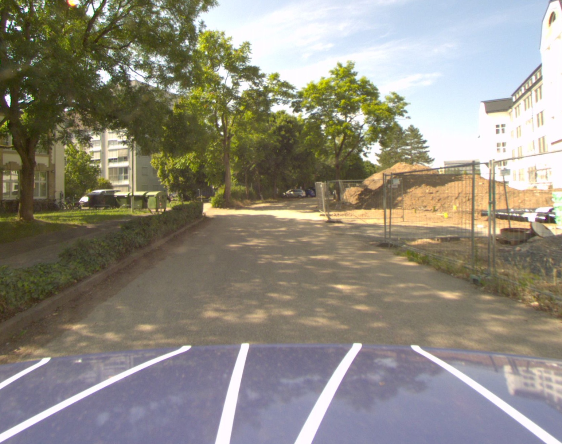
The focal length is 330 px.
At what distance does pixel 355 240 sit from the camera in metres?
11.7

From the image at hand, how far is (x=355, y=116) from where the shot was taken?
27.2 metres

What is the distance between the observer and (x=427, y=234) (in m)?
13.2

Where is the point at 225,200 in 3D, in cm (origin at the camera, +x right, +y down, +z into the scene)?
(-457, -178, 2636)

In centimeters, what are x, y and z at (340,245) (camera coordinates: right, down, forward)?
(177, 66, 1070)

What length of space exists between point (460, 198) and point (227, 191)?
635 inches

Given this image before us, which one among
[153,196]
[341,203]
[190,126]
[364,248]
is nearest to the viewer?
[364,248]

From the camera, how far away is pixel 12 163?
871 inches

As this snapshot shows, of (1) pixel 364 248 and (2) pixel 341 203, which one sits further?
(2) pixel 341 203

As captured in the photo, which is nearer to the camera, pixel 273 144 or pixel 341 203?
pixel 341 203

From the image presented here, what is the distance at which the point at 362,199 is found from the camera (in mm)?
30066

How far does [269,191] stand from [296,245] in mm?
39959

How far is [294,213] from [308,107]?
1106 centimetres

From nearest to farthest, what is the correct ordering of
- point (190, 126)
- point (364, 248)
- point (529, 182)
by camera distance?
point (364, 248) → point (190, 126) → point (529, 182)

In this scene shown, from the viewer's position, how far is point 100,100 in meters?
6.72

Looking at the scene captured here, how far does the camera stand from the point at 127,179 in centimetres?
5258

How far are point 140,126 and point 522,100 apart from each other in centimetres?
7538

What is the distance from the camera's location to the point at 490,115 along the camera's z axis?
241ft

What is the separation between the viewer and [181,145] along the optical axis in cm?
1158

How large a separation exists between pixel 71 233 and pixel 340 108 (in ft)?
66.2

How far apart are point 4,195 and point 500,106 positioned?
8660cm

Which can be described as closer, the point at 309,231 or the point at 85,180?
the point at 309,231

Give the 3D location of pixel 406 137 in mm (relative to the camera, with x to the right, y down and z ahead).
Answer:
(29758, -20445, 81544)
